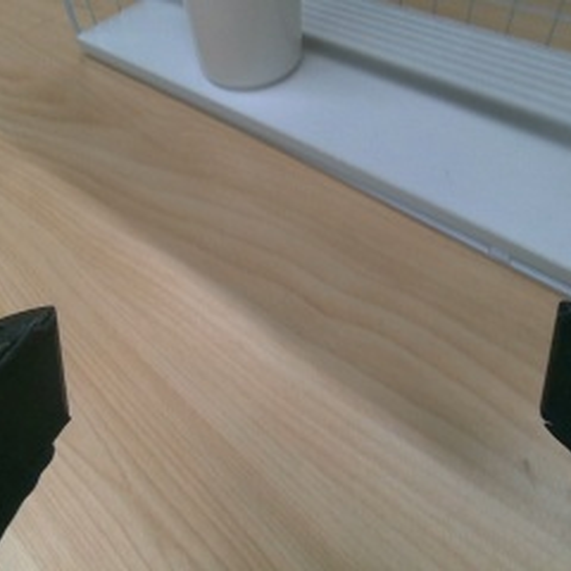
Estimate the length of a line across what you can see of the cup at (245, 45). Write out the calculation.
Physical size ~ 6.0 cm
Edges: (196, 45), (300, 45)
Size in pixels = 300 - 196 = 104 px
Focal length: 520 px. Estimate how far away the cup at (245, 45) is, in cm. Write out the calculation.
Distance = focal length * physical size / size in pixels = 520 * 6.0 / 104 = 30.0 cm
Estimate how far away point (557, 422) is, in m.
0.084
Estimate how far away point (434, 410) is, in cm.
18.8
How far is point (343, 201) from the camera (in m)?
0.258
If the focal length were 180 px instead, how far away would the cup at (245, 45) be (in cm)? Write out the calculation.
Distance = focal length * physical size / size in pixels = 180 * 6.0 / 104 = 10.4 cm
